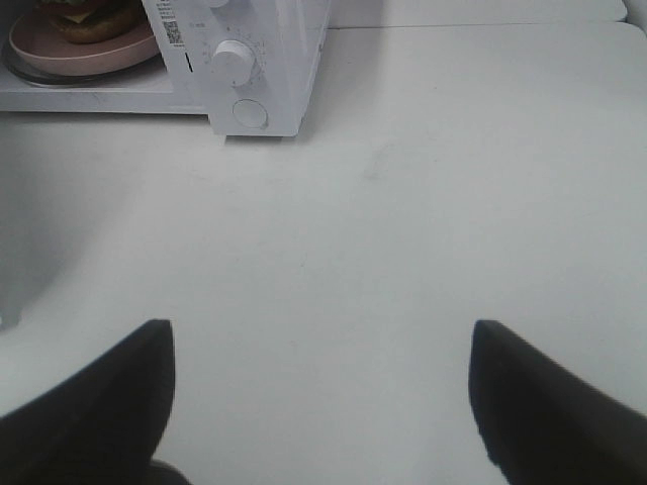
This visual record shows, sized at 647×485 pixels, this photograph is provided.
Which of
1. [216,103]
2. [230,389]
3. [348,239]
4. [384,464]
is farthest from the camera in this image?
[216,103]

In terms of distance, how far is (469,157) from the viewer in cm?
50.9

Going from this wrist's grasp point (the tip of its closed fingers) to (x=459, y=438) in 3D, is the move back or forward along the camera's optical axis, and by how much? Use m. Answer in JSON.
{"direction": "forward", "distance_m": 0.211}

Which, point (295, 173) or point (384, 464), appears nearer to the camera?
point (384, 464)

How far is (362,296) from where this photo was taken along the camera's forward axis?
0.411 m

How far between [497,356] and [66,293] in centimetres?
42.4

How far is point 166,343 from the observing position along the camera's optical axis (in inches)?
4.37

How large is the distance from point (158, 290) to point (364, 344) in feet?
0.601

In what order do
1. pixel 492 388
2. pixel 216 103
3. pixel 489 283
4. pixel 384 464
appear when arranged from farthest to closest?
pixel 216 103 → pixel 489 283 → pixel 384 464 → pixel 492 388

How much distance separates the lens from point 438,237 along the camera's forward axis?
0.444 m

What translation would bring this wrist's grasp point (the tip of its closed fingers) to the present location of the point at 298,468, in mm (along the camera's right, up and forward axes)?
(-16, -127, 209)

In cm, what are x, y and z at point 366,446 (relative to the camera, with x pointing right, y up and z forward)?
(2.8, -14.6, 33.4)

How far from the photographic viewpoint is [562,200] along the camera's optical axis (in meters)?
0.460

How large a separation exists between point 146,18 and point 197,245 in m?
0.351

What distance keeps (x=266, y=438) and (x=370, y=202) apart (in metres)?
0.229

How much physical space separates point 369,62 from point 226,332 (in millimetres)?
401

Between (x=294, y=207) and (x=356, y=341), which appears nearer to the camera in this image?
(x=356, y=341)

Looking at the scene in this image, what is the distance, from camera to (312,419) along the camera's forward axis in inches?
13.73

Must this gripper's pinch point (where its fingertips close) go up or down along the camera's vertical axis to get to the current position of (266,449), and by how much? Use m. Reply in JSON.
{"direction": "down", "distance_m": 0.120}

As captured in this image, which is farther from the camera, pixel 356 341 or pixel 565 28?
pixel 565 28

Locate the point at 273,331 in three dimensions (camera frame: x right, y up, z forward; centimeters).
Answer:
(-3.9, -8.5, 39.7)

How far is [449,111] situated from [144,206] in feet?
1.115

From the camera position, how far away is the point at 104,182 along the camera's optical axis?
53.3cm

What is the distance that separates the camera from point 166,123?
0.592 m

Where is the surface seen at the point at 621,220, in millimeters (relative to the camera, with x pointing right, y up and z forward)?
(256, 2, 439)

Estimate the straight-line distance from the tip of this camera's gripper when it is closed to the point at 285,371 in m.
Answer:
0.267

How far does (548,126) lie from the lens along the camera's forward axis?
1.738 feet
